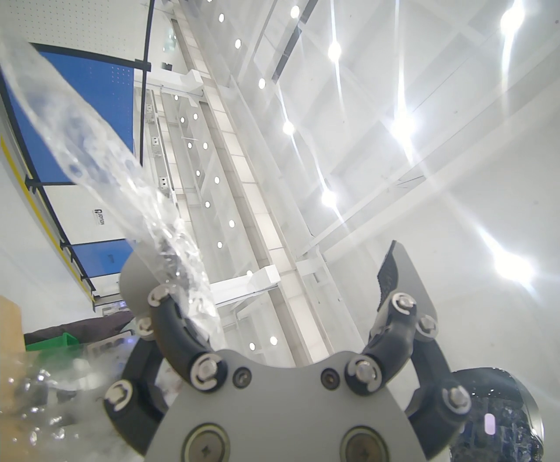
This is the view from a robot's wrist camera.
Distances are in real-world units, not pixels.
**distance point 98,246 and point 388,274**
Approximately 4.476 m.

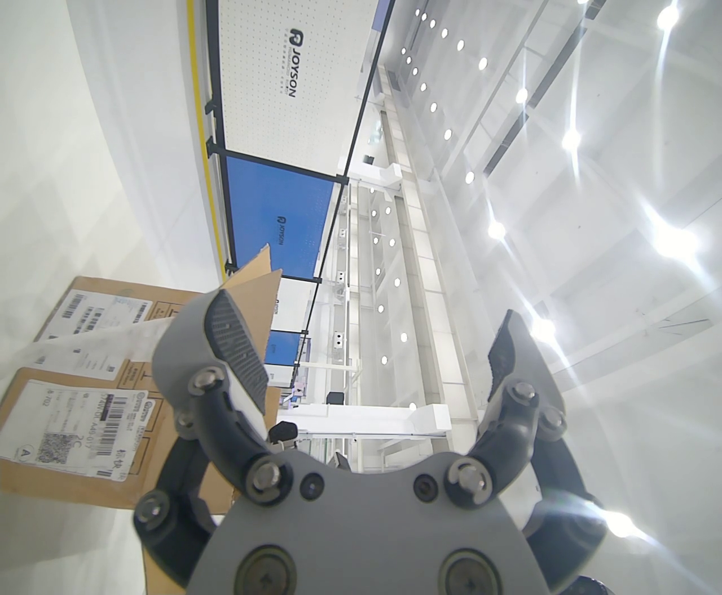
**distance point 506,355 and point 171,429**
Approximately 0.314 m.

